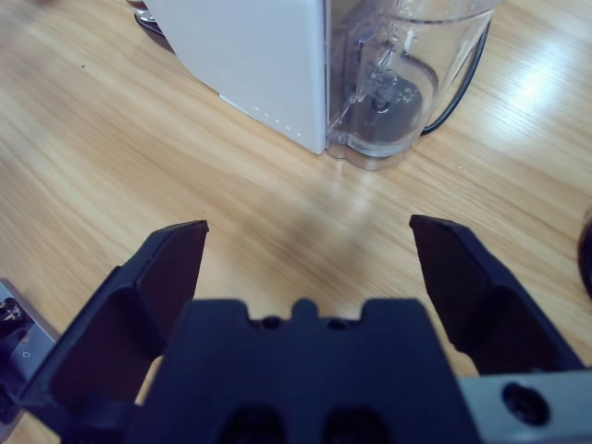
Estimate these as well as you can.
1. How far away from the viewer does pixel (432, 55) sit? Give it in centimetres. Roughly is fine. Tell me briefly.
The camera sees pixel (432, 55) at a depth of 13 cm.
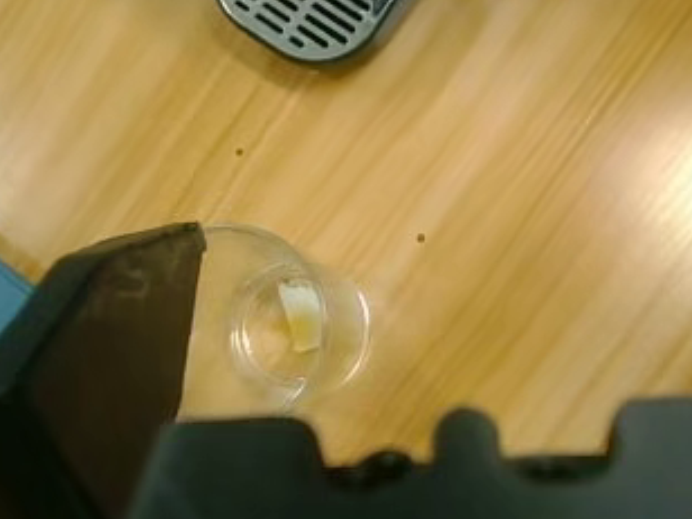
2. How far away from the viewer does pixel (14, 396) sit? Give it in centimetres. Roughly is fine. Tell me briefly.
The camera sees pixel (14, 396) at a depth of 8 cm.
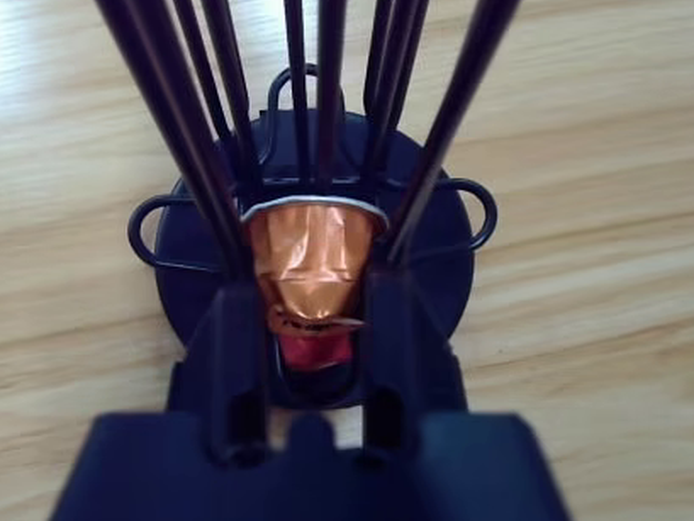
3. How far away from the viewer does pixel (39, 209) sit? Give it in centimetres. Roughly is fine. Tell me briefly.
The camera sees pixel (39, 209) at a depth of 18 cm.
